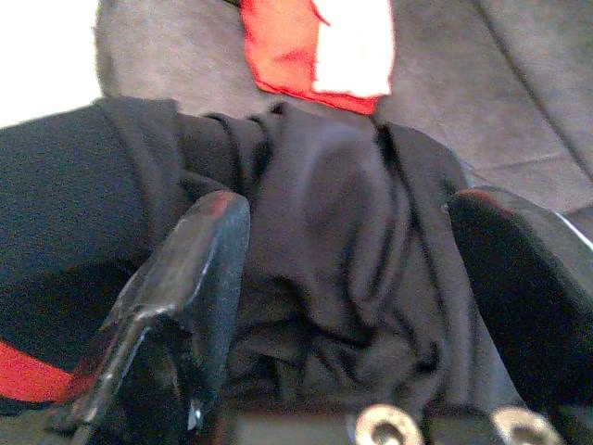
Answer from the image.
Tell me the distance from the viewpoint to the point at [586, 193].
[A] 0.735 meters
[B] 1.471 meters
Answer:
A
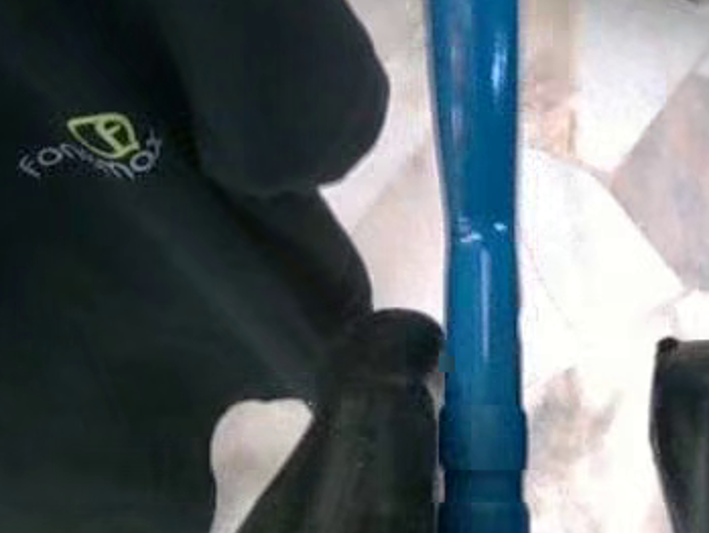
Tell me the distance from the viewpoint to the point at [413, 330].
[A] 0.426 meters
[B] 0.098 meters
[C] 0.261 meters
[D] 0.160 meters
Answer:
B
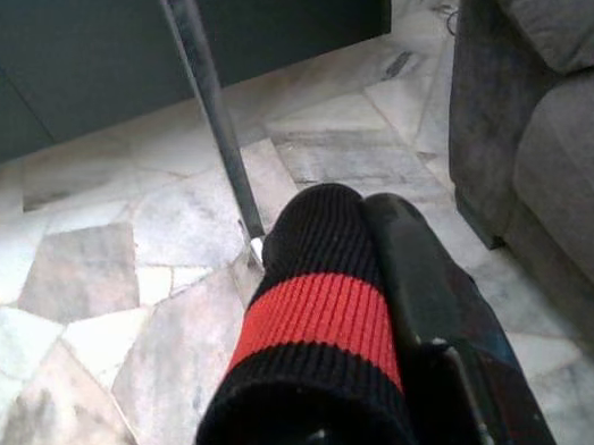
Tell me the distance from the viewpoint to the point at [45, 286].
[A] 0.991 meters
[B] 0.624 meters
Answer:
A
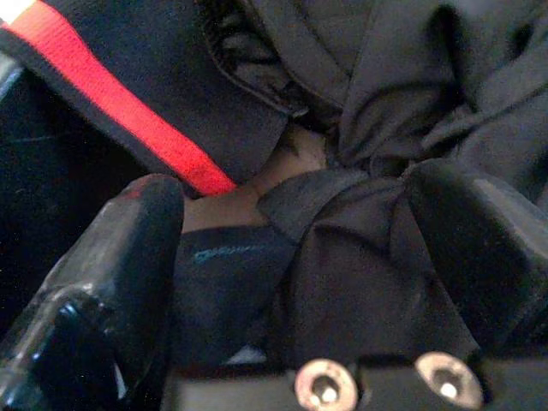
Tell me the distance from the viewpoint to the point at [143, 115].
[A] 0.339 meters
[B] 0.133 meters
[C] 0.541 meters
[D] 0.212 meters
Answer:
B
